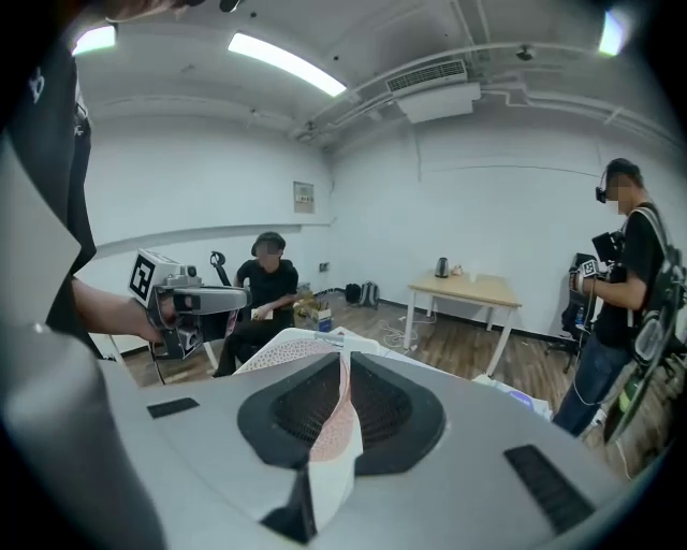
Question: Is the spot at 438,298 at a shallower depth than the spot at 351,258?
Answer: yes

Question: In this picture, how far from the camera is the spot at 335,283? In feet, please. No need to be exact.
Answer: Roughly 12 ft from the viewpoint.

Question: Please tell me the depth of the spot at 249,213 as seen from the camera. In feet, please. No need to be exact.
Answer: That's 7 ft.

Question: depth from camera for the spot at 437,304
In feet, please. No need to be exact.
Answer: Around 7 ft.

